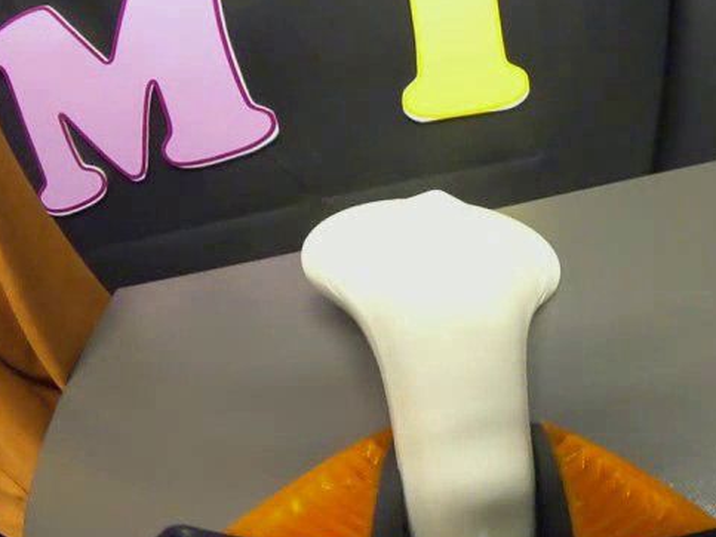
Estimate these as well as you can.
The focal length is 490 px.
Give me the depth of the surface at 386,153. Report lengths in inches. Its depth is about 25.9 in.
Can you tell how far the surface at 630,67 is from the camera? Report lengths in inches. 24.6 in from the camera.
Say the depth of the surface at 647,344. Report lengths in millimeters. 186 mm.
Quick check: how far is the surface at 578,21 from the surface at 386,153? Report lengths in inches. It comes to 14.4 in.
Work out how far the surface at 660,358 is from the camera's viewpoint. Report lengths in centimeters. 17.9 cm or so.
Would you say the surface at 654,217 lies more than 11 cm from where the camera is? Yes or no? yes
